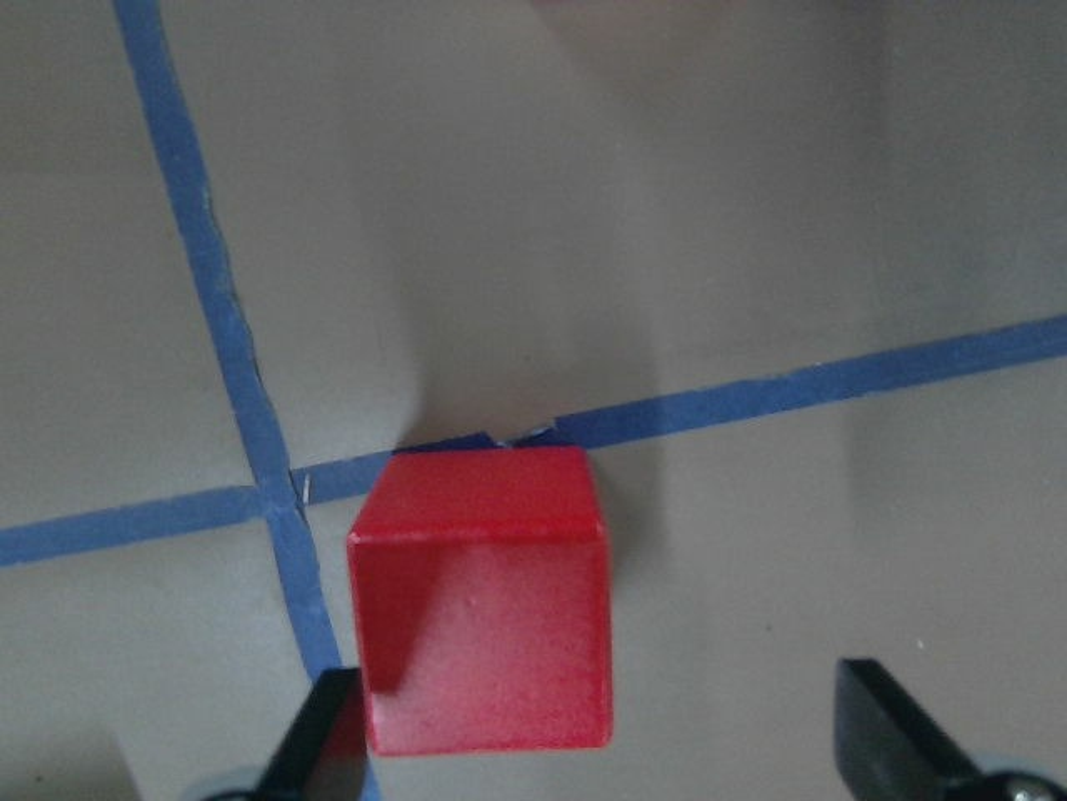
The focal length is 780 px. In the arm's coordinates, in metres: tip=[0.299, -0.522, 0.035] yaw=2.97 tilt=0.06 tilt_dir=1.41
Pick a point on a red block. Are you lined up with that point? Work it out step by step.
Red block: pixel (485, 609)
Spot straight below the gripper: (593, 679)
Offset right in the picture ~ -0.021 m
Offset up in the picture ~ 0.021 m
Picture right, in the arm's axes = (cos(yaw), sin(yaw)) = (cos(2.97), sin(2.97)) = (-0.985, 0.171)
Picture up, in the arm's axes = (-sin(yaw), cos(yaw)) = (-0.171, -0.985)
Move = offset right * picture right + offset up * picture up = -0.021 * (-0.985, 0.171) + 0.021 * (-0.171, -0.985) = (0.017, -0.024) m
Target = tip + move = (0.299, -0.522) + (0.017, -0.024) = (0.316, -0.546) m
Distance to move = sqrt(0.017**2 + (-0.024)**2) = 0.029 m
Lined up (within 0.02 m)? 0.029 >= 0.02, so no
